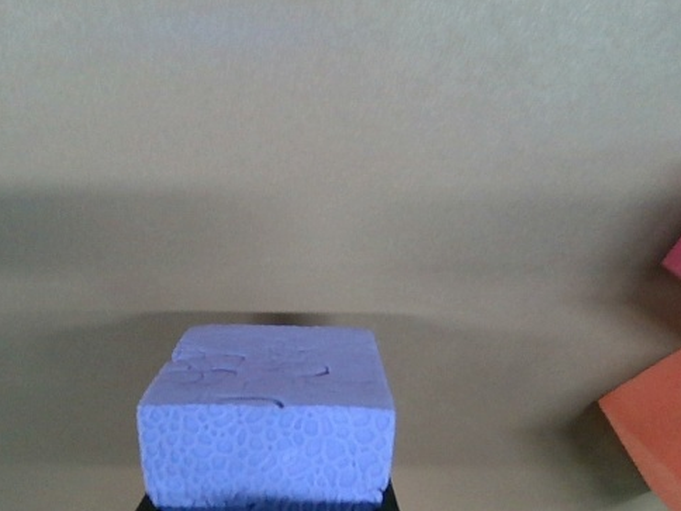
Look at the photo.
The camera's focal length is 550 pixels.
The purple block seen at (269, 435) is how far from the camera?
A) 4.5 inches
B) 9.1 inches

A) 4.5 inches

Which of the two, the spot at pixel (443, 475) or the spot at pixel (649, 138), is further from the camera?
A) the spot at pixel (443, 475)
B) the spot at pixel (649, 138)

A) the spot at pixel (443, 475)

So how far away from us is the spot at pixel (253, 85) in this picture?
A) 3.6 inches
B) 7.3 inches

B) 7.3 inches

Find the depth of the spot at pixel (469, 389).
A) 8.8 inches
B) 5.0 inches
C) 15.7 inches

A) 8.8 inches

